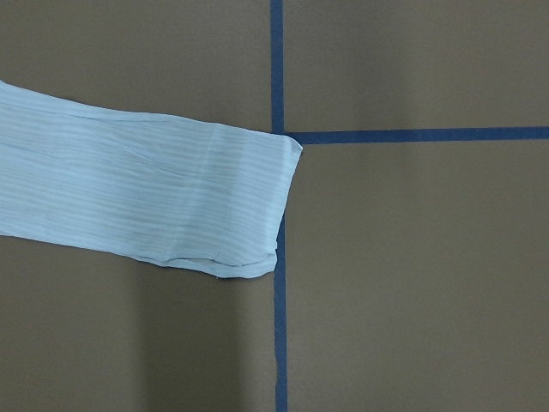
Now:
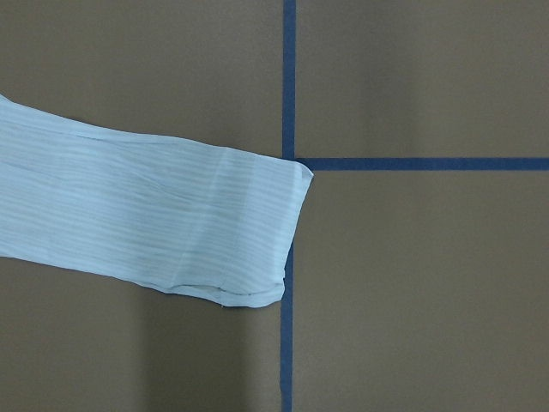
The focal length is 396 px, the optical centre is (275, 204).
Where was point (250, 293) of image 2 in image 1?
[243, 265]
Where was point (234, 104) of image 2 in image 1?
[224, 81]
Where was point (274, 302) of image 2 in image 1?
[268, 273]
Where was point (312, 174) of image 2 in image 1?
[301, 148]
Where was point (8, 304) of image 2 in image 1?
[7, 281]
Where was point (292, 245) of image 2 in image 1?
[283, 216]
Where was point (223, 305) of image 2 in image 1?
[218, 277]
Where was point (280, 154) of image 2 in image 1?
[269, 129]
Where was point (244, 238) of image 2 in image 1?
[236, 211]
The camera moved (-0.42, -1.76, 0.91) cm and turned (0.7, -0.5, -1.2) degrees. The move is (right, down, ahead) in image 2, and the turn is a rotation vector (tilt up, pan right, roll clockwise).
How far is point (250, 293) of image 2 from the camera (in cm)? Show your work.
Same point in image 1: (243, 265)
Lens distortion: small
Without the rotation = (243, 265) rotated by (-0.7, 0.5, 1.2) degrees = (245, 269)
Parallax in y = 269 - 293 = -24 px
Pixels from centre = 269 - 204 = 65 px
Depth = (focal length * move down - pixels from centre * move ahead) / parallax = (396 * (-1.76) - 65 * 0.91) / (-24) = (-696.96 - 59.15) / (-24) = -756.11 / (-24) = 31.5 cm
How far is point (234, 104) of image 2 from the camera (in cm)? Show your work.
Same point in image 1: (224, 81)
Lens distortion: small
Without the rotation = (224, 81) rotated by (-0.7, 0.5, 1.2) degrees = (230, 85)
Parallax in y = 85 - 104 = -19 px
Pixels from centre = 85 - 204 = -119 px
Depth = (focal length * move down - pixels from centre * move ahead) / parallax = (396 * (-1.76) - (-119) * 0.91) / (-19) = (-696.96 - (-108.29)) / (-19) = -588.67 / (-19) = 31.0 cm
